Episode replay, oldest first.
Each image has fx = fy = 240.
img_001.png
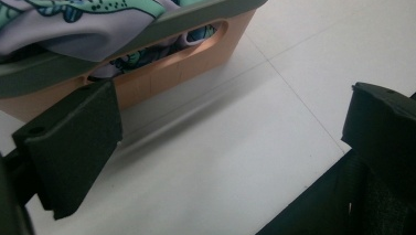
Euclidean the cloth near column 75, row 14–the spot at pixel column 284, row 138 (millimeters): 161
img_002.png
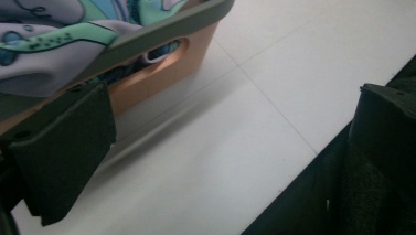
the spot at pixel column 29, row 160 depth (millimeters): 54
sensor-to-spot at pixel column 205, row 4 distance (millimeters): 125
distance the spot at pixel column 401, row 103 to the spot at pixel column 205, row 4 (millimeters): 98
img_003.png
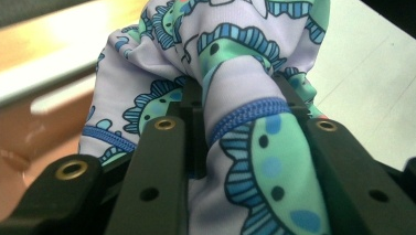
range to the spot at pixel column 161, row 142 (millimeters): 71
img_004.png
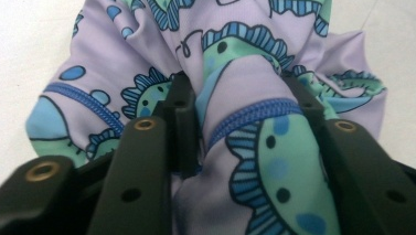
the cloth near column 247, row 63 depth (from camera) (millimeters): 81
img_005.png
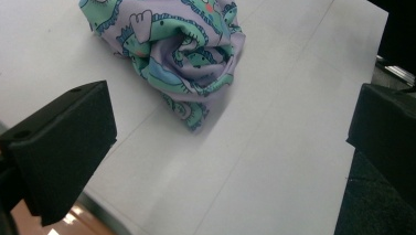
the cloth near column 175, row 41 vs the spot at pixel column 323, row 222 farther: spot at pixel column 323, row 222
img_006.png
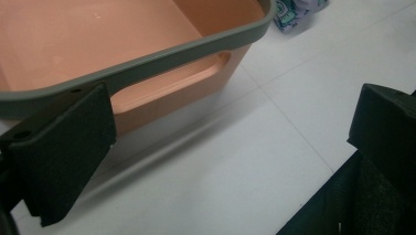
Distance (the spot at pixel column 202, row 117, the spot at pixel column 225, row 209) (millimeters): 76
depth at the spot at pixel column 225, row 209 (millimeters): 172
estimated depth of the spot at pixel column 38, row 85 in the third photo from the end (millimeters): 139
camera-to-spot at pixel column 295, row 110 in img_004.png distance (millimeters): 72
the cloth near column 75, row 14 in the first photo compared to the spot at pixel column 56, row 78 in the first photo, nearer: cloth near column 75, row 14 in the first photo
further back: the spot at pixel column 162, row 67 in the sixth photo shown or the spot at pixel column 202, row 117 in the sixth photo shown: spot at pixel column 202, row 117 in the sixth photo shown
